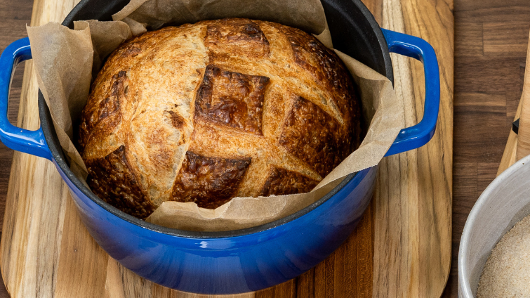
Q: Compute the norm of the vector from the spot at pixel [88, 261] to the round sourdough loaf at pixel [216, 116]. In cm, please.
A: About 16.3 centimeters
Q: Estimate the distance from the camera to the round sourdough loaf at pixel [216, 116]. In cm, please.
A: About 104.1 centimeters
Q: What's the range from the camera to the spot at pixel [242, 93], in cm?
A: About 104.7 centimeters
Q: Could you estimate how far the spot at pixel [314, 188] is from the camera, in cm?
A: About 102.2 centimeters
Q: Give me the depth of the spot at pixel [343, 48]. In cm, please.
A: About 112.1 centimeters
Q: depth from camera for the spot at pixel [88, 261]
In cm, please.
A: About 113.8 centimeters
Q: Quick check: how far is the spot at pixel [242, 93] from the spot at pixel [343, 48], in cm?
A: About 10.6 centimeters
